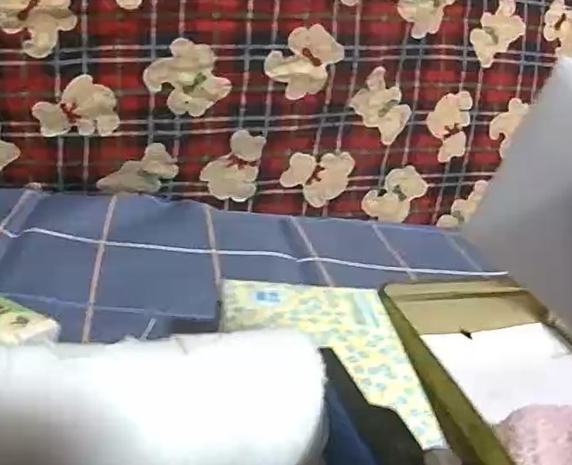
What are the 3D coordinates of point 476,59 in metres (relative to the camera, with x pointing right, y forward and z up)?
(0.220, 0.534, 0.181)

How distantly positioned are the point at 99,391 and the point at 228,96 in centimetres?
41.2

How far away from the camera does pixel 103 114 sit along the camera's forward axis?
440 mm

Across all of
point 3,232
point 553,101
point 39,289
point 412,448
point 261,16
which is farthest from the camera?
point 261,16

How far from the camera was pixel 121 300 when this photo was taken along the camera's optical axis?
33.5cm

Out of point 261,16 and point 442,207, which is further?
point 442,207

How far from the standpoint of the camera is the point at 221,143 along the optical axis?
1.609 feet

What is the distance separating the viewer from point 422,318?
13.44 inches

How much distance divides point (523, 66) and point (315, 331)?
1.535ft

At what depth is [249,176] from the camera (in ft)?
1.706

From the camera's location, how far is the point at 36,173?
0.451 m

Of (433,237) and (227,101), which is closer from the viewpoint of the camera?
(227,101)

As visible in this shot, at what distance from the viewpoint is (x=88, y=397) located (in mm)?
85

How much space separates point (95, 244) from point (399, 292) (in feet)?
0.766

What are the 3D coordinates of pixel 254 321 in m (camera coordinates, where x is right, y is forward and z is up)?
(-0.014, 0.247, -0.042)

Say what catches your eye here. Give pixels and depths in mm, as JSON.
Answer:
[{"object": "rolled towel", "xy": [125, 424], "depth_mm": 85}]

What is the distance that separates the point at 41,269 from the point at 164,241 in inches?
4.29

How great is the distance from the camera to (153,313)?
33.1cm
